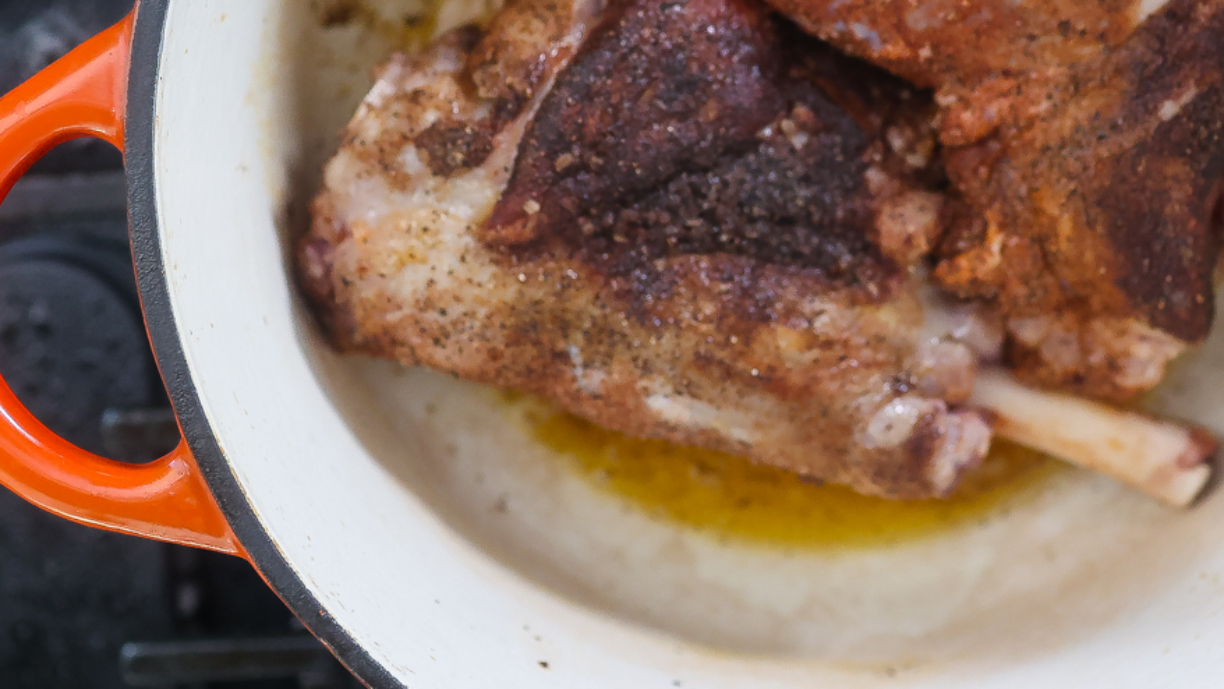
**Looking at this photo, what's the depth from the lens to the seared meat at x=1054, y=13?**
roughly 32.0 cm

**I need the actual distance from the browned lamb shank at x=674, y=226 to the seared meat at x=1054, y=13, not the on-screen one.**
roughly 8.8 cm

